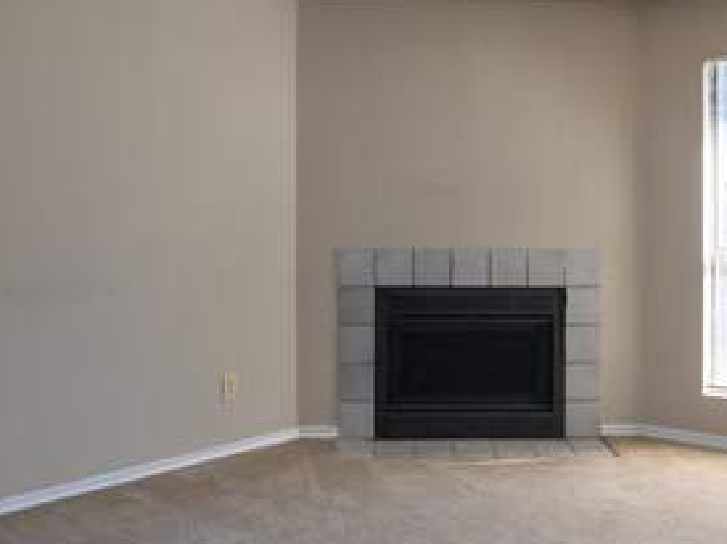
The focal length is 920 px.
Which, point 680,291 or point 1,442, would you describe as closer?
point 1,442

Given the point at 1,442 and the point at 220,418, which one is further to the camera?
the point at 220,418

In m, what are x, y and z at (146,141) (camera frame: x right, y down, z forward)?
(-0.97, -0.59, 4.20)

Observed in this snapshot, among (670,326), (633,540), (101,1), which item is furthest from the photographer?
(670,326)

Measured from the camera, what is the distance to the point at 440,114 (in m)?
4.82

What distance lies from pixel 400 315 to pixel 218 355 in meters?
0.97

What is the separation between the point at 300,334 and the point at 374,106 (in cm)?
126

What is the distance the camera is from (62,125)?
389cm

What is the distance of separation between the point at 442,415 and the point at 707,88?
2173 millimetres

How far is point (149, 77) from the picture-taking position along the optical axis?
165 inches

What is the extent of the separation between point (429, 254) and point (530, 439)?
110 centimetres

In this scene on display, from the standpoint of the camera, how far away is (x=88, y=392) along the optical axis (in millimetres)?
4038

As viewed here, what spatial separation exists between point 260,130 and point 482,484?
6.79ft

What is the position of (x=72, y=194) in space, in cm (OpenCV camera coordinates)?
(-122, -33, 394)

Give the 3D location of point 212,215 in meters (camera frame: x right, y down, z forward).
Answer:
(-0.72, -0.28, 4.50)

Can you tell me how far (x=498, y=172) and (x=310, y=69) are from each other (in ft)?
3.72

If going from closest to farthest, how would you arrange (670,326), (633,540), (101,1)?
1. (633,540)
2. (101,1)
3. (670,326)

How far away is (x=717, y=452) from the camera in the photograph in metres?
4.45

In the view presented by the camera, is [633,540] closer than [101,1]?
Yes

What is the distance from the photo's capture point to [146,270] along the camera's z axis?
423 centimetres

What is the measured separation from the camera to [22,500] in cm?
381

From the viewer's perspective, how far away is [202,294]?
176 inches

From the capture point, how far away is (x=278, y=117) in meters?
4.78
